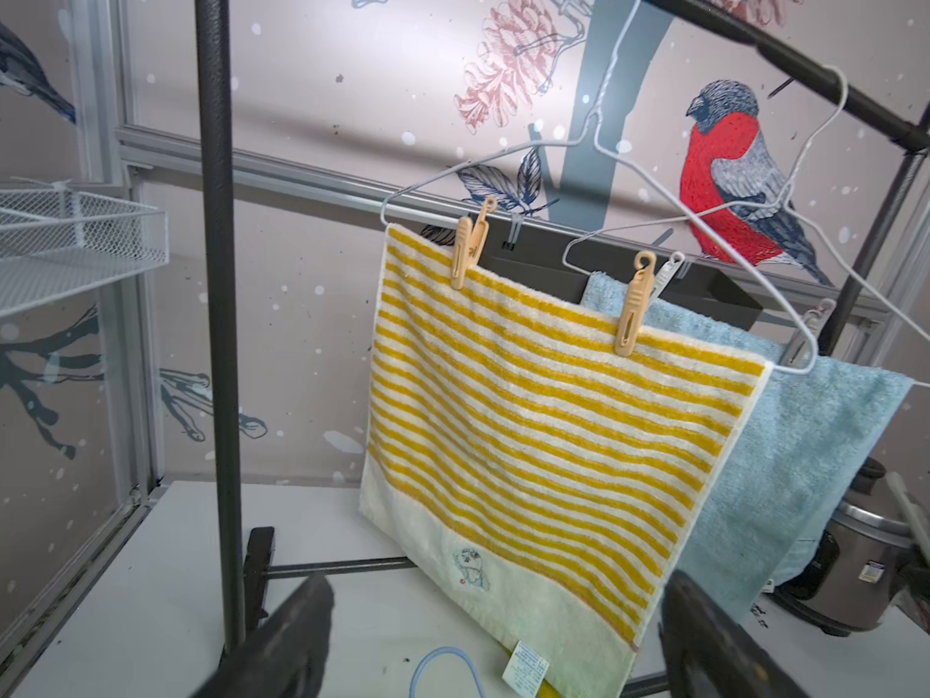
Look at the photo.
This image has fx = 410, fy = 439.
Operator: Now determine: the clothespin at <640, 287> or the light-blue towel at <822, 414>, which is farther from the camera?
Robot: The light-blue towel.
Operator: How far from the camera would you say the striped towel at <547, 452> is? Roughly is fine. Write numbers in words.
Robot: Thirty-five centimetres.
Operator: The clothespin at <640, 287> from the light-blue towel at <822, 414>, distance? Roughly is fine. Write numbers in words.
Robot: Twenty-seven centimetres.
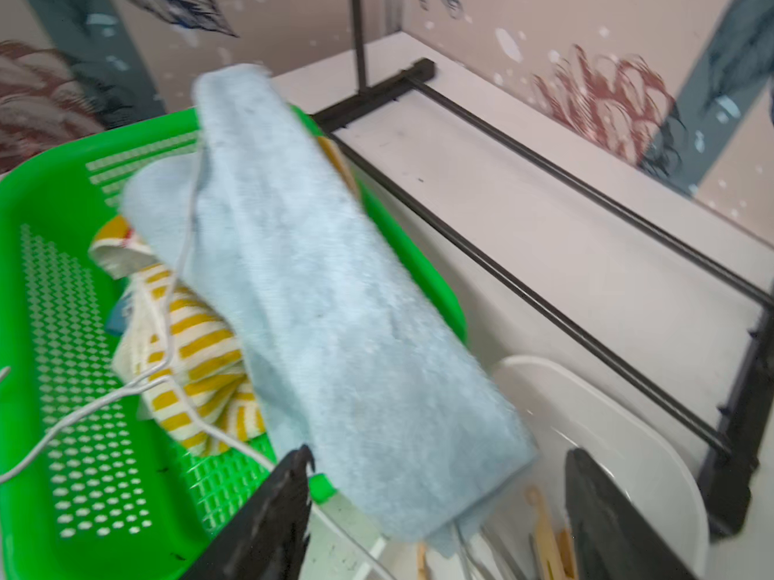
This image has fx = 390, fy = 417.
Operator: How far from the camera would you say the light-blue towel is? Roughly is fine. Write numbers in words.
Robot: Twenty-two centimetres.
